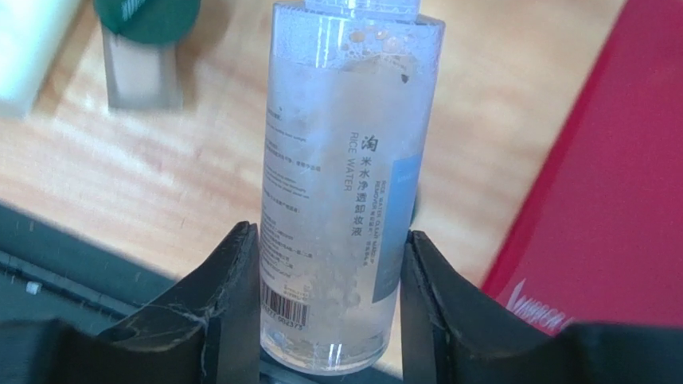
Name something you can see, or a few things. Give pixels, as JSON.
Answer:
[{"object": "clear water bottle", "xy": [349, 126]}]

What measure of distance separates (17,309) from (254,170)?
0.529 feet

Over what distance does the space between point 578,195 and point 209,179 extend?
0.226 m

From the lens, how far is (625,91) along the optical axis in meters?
0.316

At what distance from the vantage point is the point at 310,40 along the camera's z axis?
103 mm

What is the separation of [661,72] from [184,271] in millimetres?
318

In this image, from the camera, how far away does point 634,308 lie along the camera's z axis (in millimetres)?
327

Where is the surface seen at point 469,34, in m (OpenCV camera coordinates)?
(0.076, -0.094, 0.305)

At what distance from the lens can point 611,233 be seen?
322 millimetres

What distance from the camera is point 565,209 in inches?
12.53

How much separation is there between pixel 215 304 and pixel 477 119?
0.254 m

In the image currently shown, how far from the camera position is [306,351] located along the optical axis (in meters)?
0.130

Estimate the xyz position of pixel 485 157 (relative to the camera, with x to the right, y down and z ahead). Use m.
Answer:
(0.088, -0.021, 0.314)

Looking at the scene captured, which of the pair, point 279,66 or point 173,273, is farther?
point 173,273

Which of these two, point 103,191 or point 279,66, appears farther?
point 103,191

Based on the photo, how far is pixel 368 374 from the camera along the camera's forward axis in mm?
326

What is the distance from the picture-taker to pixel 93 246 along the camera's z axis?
0.304 m

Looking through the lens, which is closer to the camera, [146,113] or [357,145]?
[357,145]
